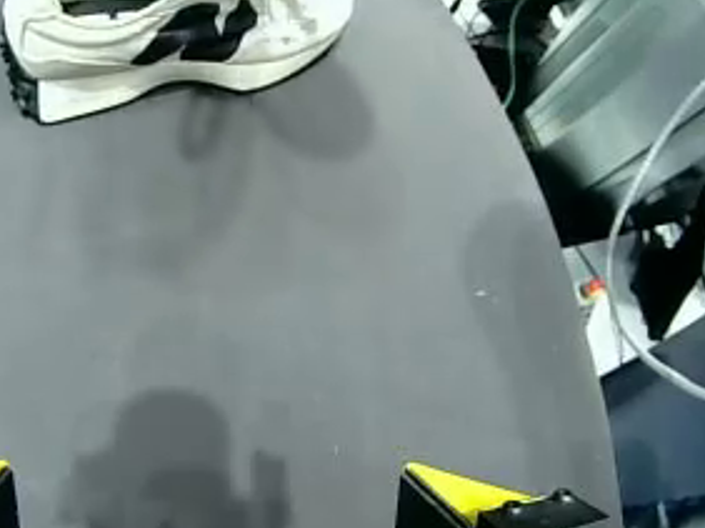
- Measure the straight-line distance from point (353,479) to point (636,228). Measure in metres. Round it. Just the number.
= 0.87
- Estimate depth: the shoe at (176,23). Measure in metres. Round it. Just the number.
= 0.31
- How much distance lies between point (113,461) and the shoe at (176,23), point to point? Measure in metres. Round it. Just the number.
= 0.28
